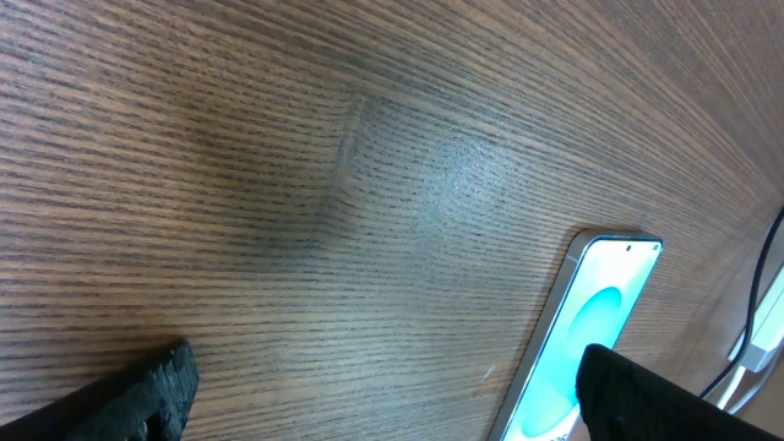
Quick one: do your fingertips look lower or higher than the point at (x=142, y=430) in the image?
higher
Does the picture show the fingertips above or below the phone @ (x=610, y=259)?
below
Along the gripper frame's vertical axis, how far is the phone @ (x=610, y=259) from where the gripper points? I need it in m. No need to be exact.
down by 0.02
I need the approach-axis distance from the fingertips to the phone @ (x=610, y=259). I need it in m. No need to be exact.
0.08
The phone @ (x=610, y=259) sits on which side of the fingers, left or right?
right
